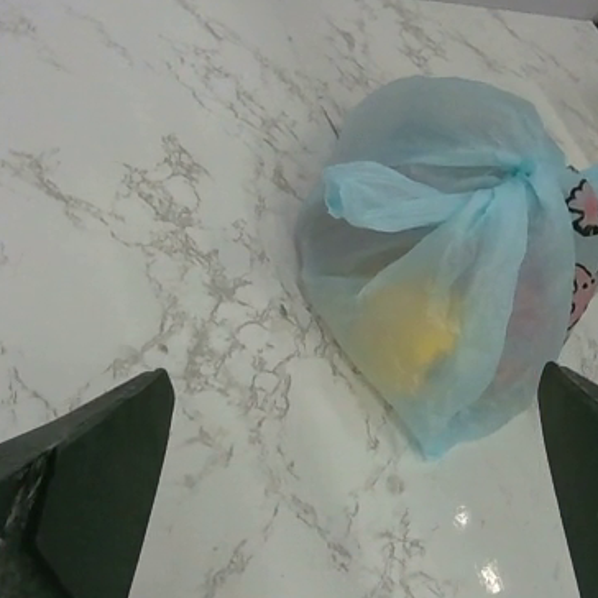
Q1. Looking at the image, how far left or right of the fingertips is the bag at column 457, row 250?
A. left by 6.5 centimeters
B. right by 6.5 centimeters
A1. B

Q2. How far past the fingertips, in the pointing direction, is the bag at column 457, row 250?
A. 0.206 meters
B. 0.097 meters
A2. A

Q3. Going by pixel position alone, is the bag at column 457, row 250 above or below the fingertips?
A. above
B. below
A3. A

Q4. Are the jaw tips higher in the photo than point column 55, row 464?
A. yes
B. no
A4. A

